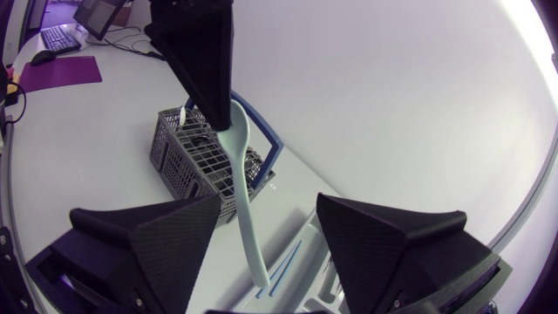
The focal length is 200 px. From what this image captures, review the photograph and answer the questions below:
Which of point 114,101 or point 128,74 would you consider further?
point 128,74

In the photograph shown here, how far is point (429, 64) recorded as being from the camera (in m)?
0.487

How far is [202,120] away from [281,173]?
33.1cm

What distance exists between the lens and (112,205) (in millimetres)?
250

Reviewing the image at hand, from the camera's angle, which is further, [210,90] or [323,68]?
[323,68]

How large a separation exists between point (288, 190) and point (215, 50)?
0.521 m

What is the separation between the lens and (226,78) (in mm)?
110

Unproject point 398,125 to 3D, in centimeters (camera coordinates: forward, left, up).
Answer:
(59.5, -45.3, 7.8)

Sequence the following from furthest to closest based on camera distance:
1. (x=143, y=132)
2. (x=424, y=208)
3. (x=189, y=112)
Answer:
(x=424, y=208) > (x=143, y=132) > (x=189, y=112)

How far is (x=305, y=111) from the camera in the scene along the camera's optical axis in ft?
2.476

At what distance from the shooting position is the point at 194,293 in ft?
0.742

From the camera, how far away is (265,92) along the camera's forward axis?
81.8 cm

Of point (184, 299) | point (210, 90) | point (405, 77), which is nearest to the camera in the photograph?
point (184, 299)

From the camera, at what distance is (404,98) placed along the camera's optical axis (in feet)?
1.852

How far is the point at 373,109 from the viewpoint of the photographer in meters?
0.629

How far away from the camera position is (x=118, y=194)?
273 mm

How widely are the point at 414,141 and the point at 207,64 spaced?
2.376 ft

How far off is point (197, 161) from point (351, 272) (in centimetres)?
27.2

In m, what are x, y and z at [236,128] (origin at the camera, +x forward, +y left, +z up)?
(0.130, 0.023, 0.012)

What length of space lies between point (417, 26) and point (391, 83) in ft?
0.855

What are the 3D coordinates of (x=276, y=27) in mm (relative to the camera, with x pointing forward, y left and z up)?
(726, -25, 503)

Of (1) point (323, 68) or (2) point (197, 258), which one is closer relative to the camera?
(2) point (197, 258)

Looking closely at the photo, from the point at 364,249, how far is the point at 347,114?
0.684 metres
